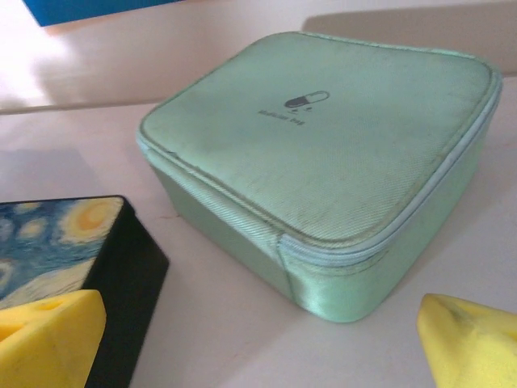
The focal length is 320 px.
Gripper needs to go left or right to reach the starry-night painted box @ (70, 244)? left
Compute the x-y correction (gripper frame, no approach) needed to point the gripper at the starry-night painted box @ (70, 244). 12.8 centimetres left, 5.4 centimetres down
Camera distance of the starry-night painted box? approximately 21.3 centimetres
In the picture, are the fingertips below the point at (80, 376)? no
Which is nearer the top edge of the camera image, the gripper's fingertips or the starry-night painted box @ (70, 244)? the starry-night painted box @ (70, 244)
